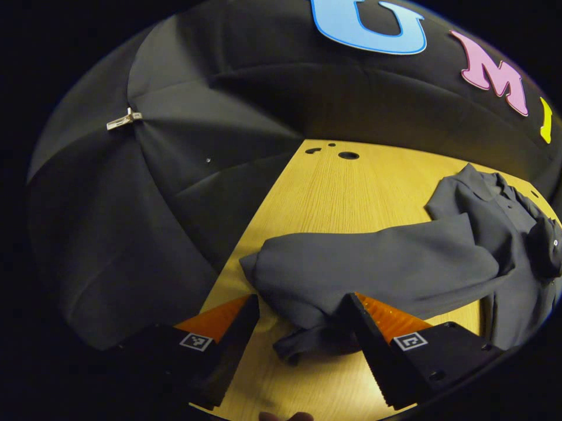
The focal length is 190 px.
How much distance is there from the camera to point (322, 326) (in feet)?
0.387

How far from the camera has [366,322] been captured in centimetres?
8.2

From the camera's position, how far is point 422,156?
16.66 inches

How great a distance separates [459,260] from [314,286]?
162 millimetres

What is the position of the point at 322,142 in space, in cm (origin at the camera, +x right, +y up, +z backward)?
(12.4, 23.9, -53.0)

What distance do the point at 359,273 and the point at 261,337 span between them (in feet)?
0.370

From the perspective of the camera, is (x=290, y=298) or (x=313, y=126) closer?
(x=290, y=298)

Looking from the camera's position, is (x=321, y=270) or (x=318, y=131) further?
(x=318, y=131)

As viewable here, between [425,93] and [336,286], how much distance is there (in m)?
0.549

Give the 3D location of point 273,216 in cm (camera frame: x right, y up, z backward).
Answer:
(-1.1, -0.9, -27.7)

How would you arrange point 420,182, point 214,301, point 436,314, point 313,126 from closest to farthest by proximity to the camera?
point 436,314, point 214,301, point 420,182, point 313,126

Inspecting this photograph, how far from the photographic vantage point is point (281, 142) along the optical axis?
1.796 feet

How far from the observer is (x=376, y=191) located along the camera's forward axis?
0.986 ft

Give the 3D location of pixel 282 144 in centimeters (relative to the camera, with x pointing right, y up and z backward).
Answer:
(0.1, 23.4, -55.0)

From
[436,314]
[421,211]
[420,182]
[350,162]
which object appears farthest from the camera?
[350,162]

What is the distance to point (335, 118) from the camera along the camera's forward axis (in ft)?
1.518

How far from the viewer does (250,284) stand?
0.598 feet

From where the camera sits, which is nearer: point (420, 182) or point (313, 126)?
point (420, 182)

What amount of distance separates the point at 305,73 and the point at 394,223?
1.475ft

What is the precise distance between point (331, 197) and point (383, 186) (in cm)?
11.4

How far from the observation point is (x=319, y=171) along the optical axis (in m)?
0.376

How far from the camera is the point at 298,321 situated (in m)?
0.125

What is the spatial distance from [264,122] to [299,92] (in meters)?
0.144
